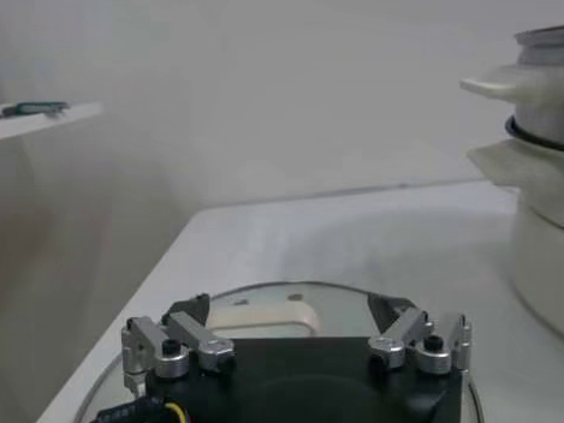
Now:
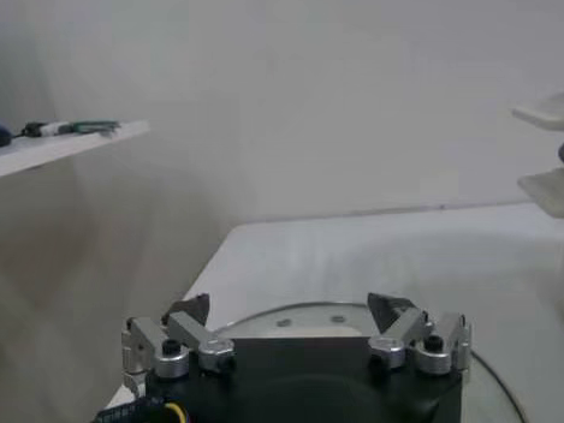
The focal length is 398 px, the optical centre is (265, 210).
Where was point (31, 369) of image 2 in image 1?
out of view
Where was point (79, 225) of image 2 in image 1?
[34, 214]
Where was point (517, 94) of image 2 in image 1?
[472, 73]
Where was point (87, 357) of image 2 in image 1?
[49, 351]
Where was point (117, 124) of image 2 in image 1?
[65, 105]
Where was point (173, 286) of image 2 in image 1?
[134, 274]
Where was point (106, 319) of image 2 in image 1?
[67, 311]
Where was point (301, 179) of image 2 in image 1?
[262, 162]
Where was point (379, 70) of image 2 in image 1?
[338, 49]
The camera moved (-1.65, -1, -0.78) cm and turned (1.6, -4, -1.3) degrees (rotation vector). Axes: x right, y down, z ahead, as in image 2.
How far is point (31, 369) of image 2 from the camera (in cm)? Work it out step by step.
Match in image 1: out of view, so can't triangulate
Depth by eye ≈ 97.7 cm
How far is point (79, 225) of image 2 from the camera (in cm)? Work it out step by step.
Match in image 1: (34, 214)
Lens distortion: small
With the camera's turn undone = (34, 214) rotated by (-1.6, 4, 1.3) degrees = (70, 220)
Disparity in x = 70 - 79 = -9 px, too small to triangulate
Depth by eye ≈ 81.1 cm
